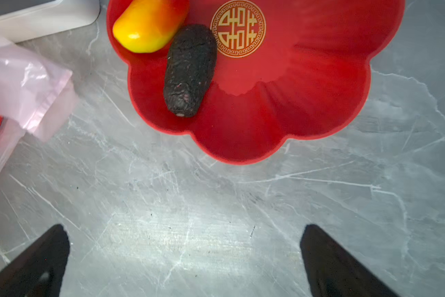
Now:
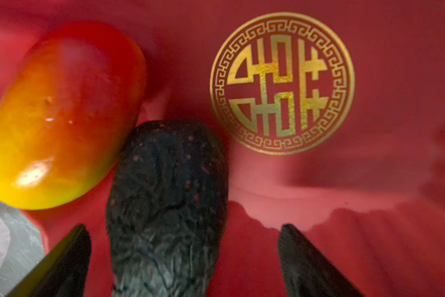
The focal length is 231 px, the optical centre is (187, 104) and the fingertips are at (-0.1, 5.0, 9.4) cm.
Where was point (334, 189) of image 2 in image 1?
[256, 72]
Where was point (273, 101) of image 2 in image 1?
[236, 34]
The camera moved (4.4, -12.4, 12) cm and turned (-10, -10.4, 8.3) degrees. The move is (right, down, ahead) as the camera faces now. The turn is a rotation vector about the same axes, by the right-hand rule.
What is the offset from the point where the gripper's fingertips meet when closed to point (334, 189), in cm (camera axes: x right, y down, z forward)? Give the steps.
Same point in image 1: (256, 72)
Lens distortion: small
With the camera's turn undone = (256, 72) rotated by (10, 10.4, -8.3) degrees = (300, 11)
Shift in y = 11 − 189 = -178 px
Pixels from centre = 11 − 104 = -93 px
Depth = (focal length × move down − pixels from centre × move ahead) / shift = (231 × (-12.4) − (-93) × 12) / (-178) = (-2864.4 − (-1116)) / (-178) = -1748.4 / (-178) = 9.8 cm
Right of the camera ≈ 6.2 cm
Down from the camera ≈ 3.4 cm
Offset = (right, down, depth) − fingertips = (6.2, 3.4, 9.8) − (-0.1, 5.0, 9.4) = (6.3, -1.6, 0.4) cm
If I closed now, would that point be between the fingertips? no
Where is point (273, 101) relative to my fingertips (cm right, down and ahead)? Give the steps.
Same point in image 1: (236, 34)
Lens distortion: small, but non-square pixels can throw off triangulation
Estimated depth ≈ 10.6 cm
Right of the camera = (x − centre x) × depth / focal length = (273 − 187) × 10.6 / 231 = 3.9 cm
Down from the camera = (y − centre y) × depth / focal length = (101 − 104) × 10.6 / 231 = -0.1 cm
Offset = (right, down, depth) − fingertips = (3.9, -0.1, 10.6) − (-0.1, 5.0, 9.4) = (4.0, -5.1, 1.2) cm
If I closed now, would that point be between the fingertips? no
